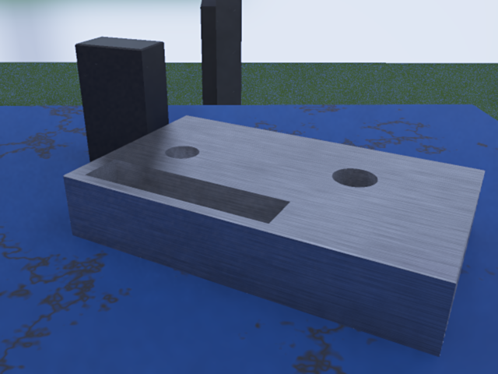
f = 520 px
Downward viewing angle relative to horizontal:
26°
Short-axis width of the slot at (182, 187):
2 centimetres
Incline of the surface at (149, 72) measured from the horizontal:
90°
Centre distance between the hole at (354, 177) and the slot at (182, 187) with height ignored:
8 centimetres
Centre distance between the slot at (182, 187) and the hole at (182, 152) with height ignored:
4 centimetres
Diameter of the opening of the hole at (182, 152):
2 centimetres
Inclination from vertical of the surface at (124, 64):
0°
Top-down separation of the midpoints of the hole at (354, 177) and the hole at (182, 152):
9 centimetres
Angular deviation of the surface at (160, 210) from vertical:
0°
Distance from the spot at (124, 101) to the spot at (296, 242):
16 centimetres
